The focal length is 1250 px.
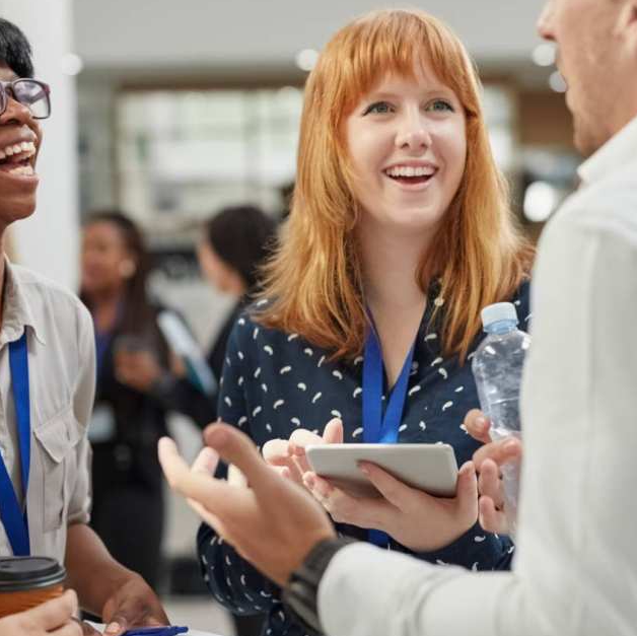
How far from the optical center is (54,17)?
432 cm

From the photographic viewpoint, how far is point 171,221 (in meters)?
8.79

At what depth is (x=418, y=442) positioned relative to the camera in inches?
76.9

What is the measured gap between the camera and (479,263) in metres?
2.09

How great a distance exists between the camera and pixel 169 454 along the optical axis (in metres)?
1.46

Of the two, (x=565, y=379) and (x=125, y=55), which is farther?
(x=125, y=55)

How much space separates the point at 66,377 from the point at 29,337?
10 centimetres

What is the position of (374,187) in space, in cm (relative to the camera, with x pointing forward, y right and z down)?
(213, 10, -22)

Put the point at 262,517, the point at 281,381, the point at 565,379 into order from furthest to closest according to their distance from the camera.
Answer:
the point at 281,381 → the point at 262,517 → the point at 565,379

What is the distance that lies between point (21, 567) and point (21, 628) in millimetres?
86

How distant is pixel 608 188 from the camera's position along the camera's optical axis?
3.46 feet

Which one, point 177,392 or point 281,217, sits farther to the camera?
point 281,217

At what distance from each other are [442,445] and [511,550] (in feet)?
1.53

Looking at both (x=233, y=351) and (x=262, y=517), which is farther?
(x=233, y=351)

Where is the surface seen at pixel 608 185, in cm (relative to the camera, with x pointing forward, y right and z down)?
(106, 25, -11)

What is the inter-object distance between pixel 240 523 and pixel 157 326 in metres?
3.99

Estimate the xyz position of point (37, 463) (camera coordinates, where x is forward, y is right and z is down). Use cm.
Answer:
(190, -43, 22)

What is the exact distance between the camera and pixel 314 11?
25.5 ft

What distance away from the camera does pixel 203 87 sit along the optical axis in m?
8.89

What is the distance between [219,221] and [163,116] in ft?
13.1

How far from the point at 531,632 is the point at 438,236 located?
1.23 metres

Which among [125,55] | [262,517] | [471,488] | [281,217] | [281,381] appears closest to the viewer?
[262,517]

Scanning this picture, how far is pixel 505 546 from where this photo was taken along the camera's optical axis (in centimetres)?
196
